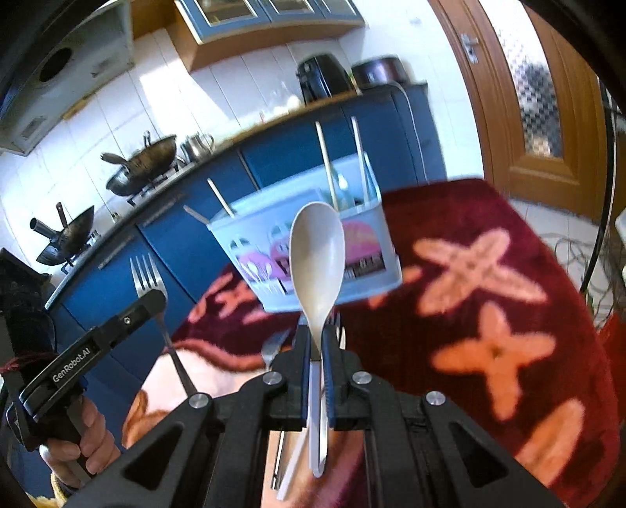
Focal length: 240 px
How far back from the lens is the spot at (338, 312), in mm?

About 245 mm

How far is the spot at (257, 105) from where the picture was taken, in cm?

About 104.8 cm

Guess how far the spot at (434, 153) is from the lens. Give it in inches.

About 48.0 in

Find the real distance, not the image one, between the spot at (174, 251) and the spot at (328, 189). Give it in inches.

About 22.2 in

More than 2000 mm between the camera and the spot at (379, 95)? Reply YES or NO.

NO

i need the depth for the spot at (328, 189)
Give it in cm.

About 26.0 cm

